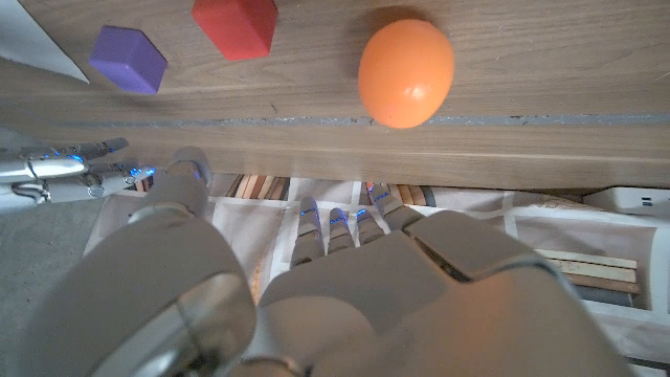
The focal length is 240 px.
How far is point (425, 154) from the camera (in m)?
0.391
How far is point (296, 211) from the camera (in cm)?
59.6
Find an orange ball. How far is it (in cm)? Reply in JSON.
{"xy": [405, 69], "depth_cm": 15.9}
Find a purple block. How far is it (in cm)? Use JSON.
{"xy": [127, 58], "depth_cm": 22.0}
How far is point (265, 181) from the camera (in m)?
0.643
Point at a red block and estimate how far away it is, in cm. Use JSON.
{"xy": [236, 21], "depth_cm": 15.8}
